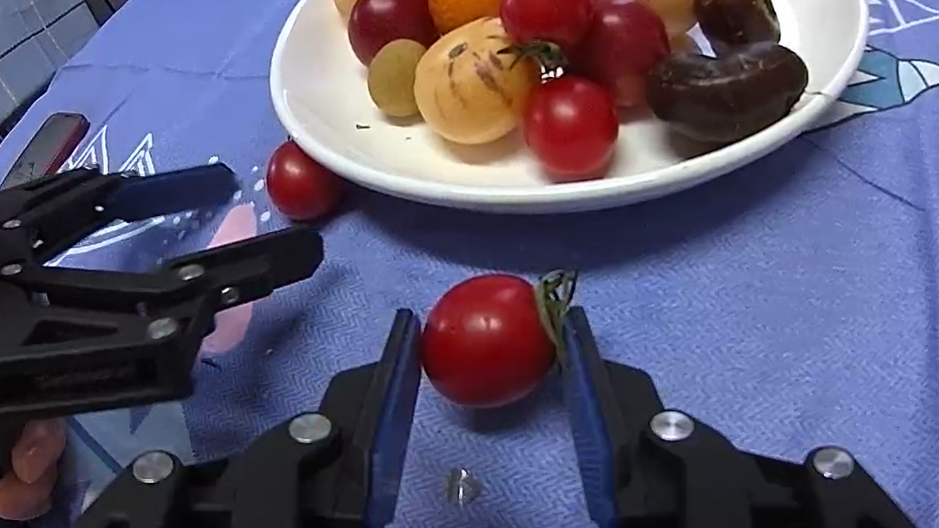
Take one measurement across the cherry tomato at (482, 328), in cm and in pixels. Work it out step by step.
True span: about 2.9 cm
Edge pixels: (470, 278), (502, 406)
Span in pixels = sqrt((502 - 470)^2 + (406 - 278)^2) = 132 px
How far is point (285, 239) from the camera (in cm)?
15.9
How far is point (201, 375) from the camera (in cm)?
16.5
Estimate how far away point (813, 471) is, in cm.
6.2
